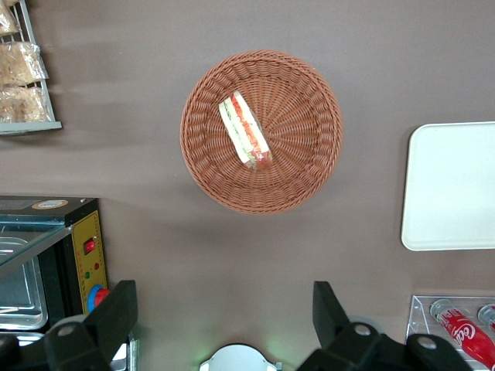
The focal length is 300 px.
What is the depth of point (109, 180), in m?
0.63
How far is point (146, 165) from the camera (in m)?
0.62
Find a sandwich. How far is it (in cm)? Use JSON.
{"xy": [245, 131], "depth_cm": 49.4}
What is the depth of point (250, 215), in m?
0.64
